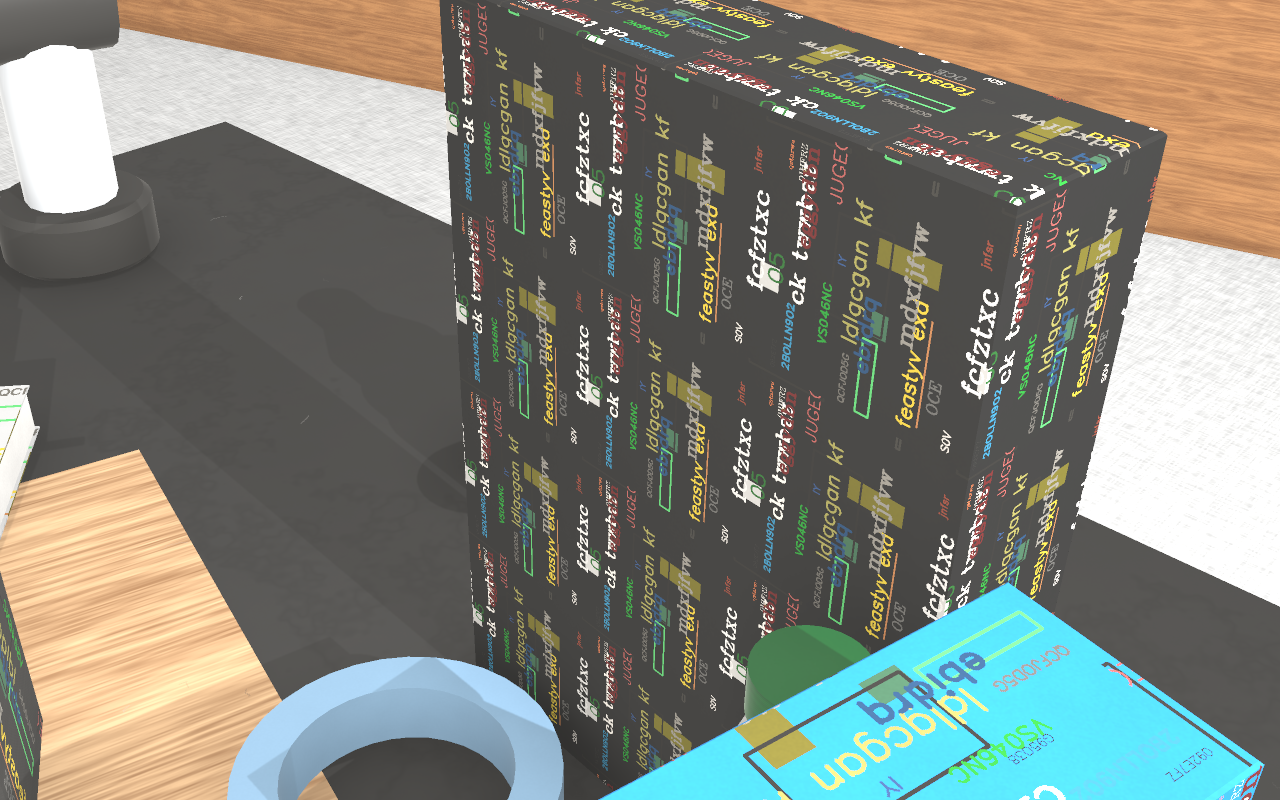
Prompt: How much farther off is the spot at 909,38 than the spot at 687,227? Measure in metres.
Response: The spot at 909,38 sits 2.137 m further back.

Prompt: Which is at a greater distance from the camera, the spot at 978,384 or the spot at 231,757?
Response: My answer is the spot at 231,757.

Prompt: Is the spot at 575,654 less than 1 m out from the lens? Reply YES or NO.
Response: YES.

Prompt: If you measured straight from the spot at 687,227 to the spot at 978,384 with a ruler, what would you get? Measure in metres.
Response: Roughly 0.088 m in a straight line.

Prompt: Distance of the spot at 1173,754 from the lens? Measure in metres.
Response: The depth is 0.244 m.

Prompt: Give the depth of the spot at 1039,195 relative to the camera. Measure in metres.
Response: Estimated at 0.278 m.

